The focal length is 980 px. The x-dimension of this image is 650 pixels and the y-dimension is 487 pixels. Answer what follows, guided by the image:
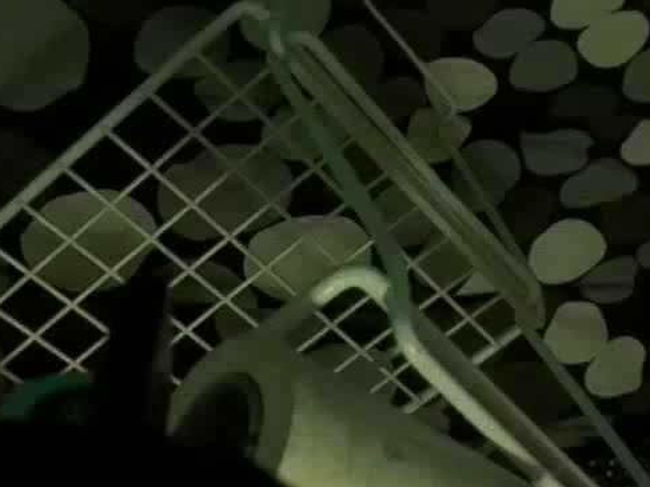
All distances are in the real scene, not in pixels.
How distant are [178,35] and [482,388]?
1.150 ft

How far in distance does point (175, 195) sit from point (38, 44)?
0.13 metres

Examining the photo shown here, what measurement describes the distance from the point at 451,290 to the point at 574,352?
140 millimetres

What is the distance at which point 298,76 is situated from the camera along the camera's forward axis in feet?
1.35

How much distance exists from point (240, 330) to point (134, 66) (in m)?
0.23

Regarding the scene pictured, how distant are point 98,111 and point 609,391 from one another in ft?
1.55

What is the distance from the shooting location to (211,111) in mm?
597

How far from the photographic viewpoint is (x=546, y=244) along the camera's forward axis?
0.73 metres

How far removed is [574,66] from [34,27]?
0.34m

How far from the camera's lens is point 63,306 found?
0.65 meters

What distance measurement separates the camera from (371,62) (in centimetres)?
61.2

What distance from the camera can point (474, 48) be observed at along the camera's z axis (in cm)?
62.0

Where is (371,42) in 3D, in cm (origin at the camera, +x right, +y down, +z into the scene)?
(2.8, -12.5, 60.3)

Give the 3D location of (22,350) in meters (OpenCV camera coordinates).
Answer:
(-0.208, 0.073, 0.661)

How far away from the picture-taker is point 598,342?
0.79 meters

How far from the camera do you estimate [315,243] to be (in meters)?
0.68

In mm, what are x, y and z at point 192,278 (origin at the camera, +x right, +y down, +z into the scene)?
(-92, 24, 671)

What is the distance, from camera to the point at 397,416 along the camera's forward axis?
0.811 feet
